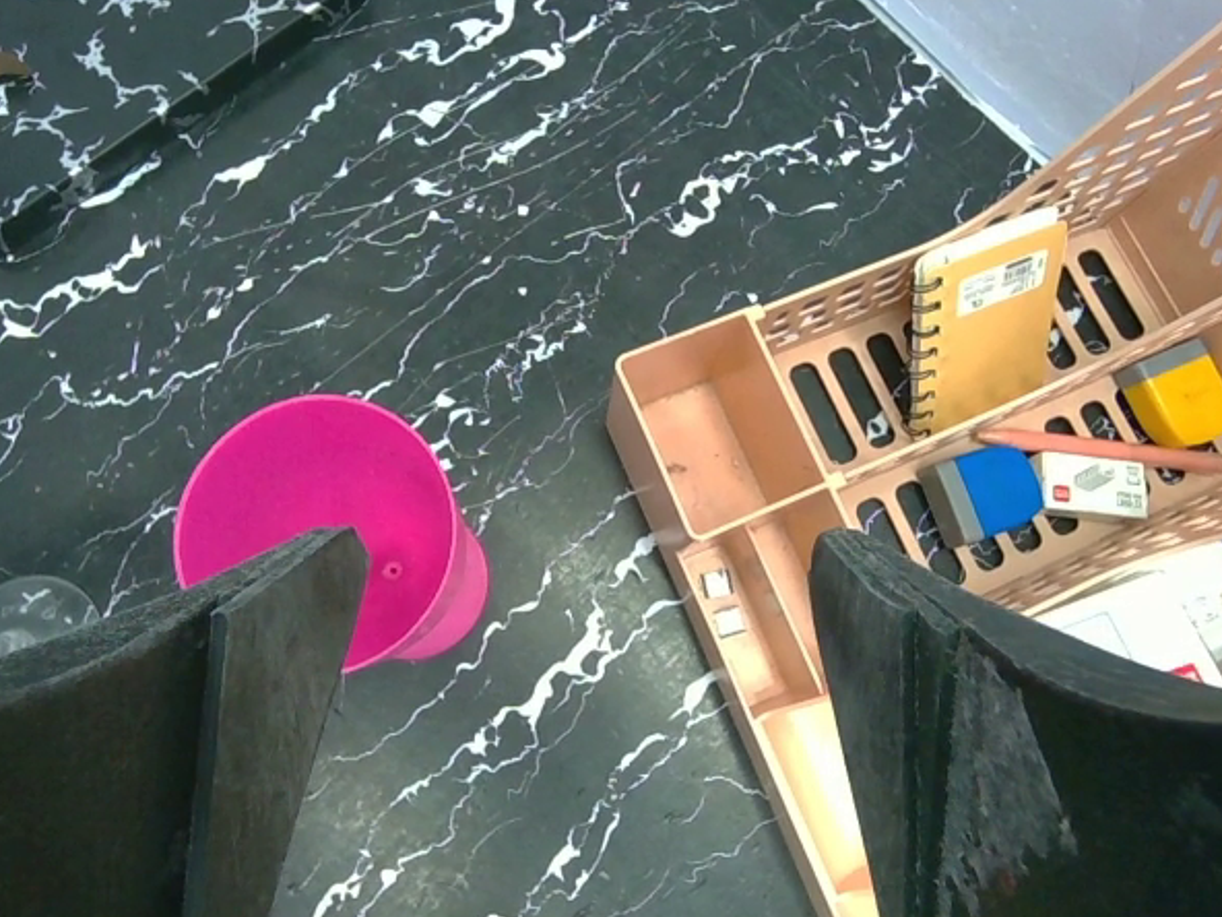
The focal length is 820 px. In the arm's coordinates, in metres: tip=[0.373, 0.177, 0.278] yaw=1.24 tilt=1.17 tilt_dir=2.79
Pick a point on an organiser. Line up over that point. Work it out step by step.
Organiser: pixel (715, 434)
Where the gripper would land: (568, 636)
Error right in the picture ≈ 0.075 m
Error up in the picture ≈ 0.102 m
Picture right, in the arm's axes = (cos(yaw), sin(yaw)) = (cos(1.24), sin(1.24)) = (0.325, 0.946)
Picture up, in the arm's axes = (-sin(yaw), cos(yaw)) = (-0.946, 0.325)
Move = error right × picture right + error up × picture up = 0.075 × (0.325, 0.946) + 0.102 × (-0.946, 0.325) = (-0.072, 0.104) m
Target = tip + move = (0.373, 0.177) + (-0.072, 0.104) = (0.301, 0.281) m
Distance to move = √((-0.072)² + 0.104²) = 0.126 m
Lined up to begin with (within 0.02 m)? 0.126 ≥ 0.02, so no
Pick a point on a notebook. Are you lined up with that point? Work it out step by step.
Notebook: pixel (987, 321)
Where the gripper would land: (568, 636)
Error right in the picture ≈ 0.199 m
Error up in the picture ≈ 0.143 m
Picture right, in the arm's axes = (cos(yaw), sin(yaw)) = (cos(1.24), sin(1.24)) = (0.325, 0.946)
Picture up, in the arm's axes = (-sin(yaw), cos(yaw)) = (-0.946, 0.325)
Move = error right × picture right + error up × picture up = 0.199 × (0.325, 0.946) + 0.143 × (-0.946, 0.325) = (-0.071, 0.235) m
Target = tip + move = (0.373, 0.177) + (-0.071, 0.235) = (0.302, 0.412) m
Distance to move = √((-0.071)² + 0.235²) = 0.245 m
Lined up (within 0.02 m)? 0.245 ≥ 0.02, so no
